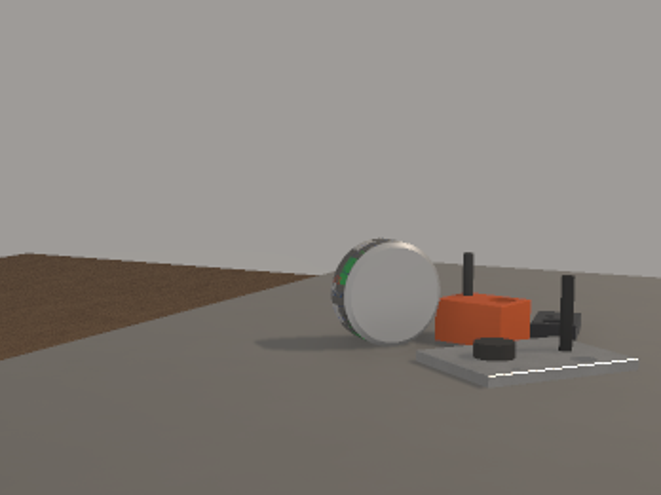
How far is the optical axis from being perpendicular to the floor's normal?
7°
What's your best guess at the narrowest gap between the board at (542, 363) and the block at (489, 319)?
0.7 centimetres
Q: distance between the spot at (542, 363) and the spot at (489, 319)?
9.8 centimetres
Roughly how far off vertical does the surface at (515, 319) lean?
0°
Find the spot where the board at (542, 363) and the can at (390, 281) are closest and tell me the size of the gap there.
5.0 centimetres
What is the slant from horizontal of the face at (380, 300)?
90°
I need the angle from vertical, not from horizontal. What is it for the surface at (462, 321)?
0°
